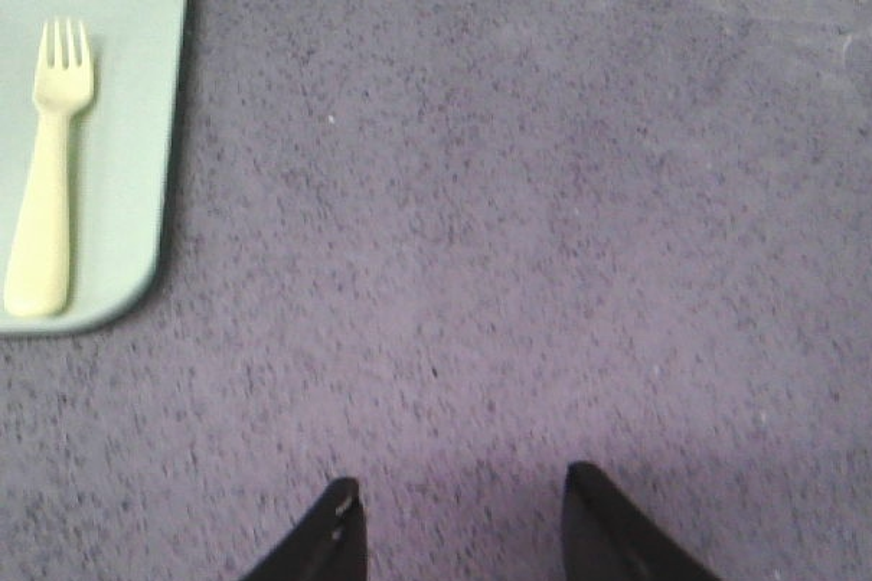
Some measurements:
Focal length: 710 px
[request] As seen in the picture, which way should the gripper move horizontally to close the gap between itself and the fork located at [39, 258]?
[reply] left
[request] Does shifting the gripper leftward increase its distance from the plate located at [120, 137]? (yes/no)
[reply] no
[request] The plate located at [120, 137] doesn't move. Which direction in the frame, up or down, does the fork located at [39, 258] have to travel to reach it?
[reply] up
